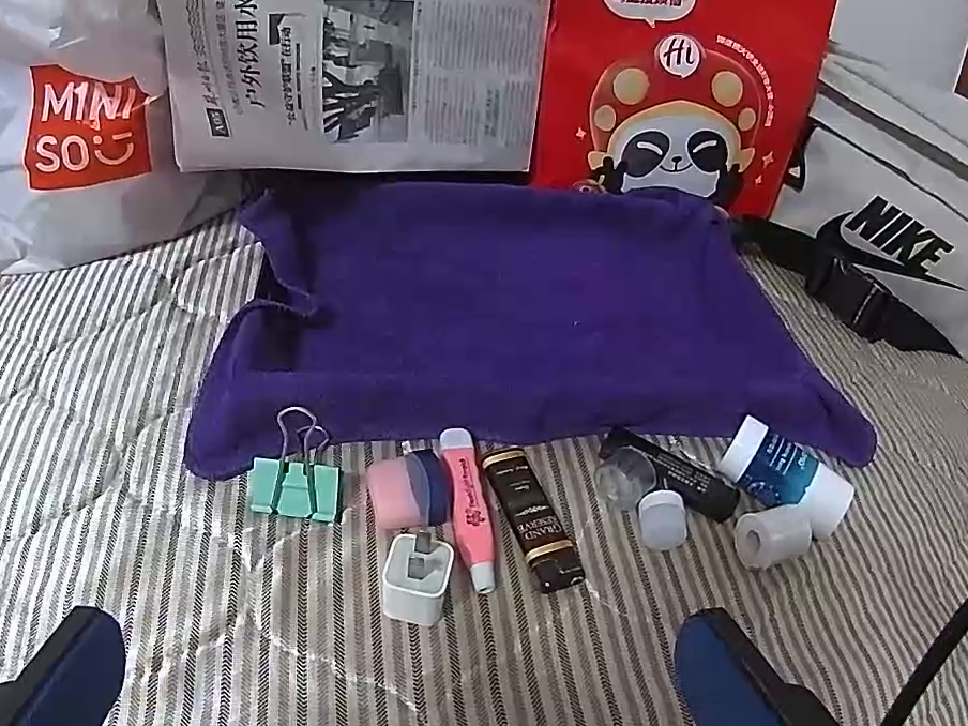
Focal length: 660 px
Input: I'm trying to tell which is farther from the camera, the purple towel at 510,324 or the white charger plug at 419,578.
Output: The purple towel is further.
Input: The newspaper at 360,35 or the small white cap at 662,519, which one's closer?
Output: Looks like the small white cap.
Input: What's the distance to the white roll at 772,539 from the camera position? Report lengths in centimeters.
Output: Close to 27.5 cm.
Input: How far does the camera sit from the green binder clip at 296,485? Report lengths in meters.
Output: Approximately 0.302 m.
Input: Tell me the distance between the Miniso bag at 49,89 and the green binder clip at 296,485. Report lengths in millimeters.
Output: Straight line: 299 mm.
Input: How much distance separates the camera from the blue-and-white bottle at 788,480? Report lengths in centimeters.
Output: That's 29.3 cm.
